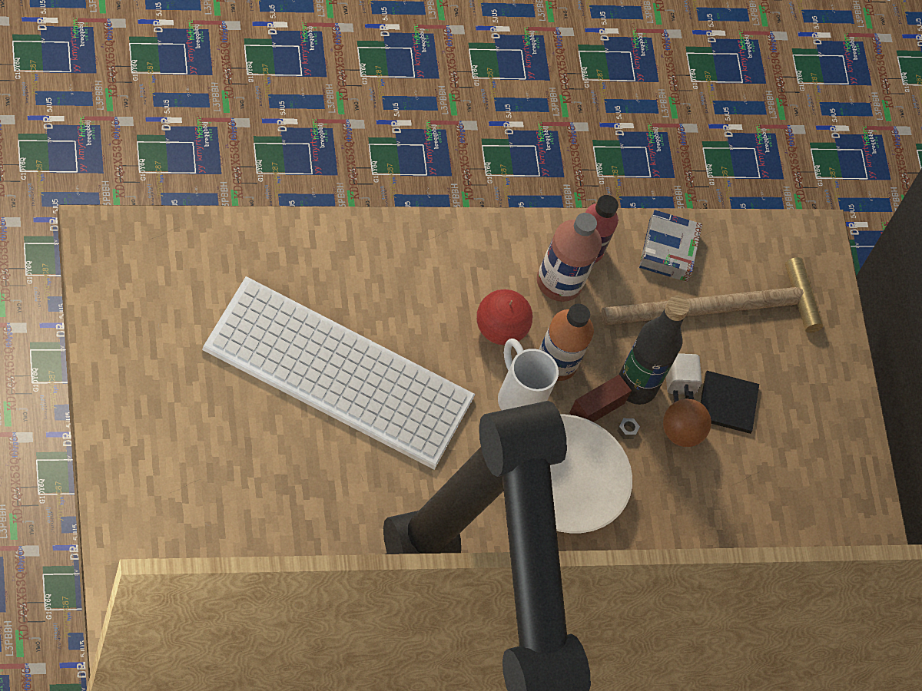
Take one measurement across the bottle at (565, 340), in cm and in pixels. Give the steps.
Actual size: about 5.8 cm
Edge pixels: (547, 332), (585, 349)
Size in the image = sqrt((585 - 547)^2 + (349 - 332)^2) = 42 px
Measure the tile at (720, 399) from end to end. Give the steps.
Actual size: about 7.8 cm
Edge pixels: (702, 395), (755, 408)
Size in the image = sqrt((755 - 702)^2 + (408 - 395)^2) = 55 px
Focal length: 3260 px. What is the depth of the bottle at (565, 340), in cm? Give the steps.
Depth = focal length * actual size / size in the image = 3260 * 5.8 / 42 = 450.2 cm
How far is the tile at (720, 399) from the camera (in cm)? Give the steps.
Depth = focal length * actual size / size in the image = 3260 * 7.8 / 55 = 462.3 cm
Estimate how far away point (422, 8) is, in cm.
562.4
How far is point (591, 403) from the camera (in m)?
4.50
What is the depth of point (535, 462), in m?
3.74
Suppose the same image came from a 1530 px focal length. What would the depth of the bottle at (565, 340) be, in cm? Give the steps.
Depth = focal length * actual size / size in the image = 1530 * 5.8 / 42 = 211.3 cm
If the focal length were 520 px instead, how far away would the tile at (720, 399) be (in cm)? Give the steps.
Depth = focal length * actual size / size in the image = 520 * 7.8 / 55 = 73.7 cm
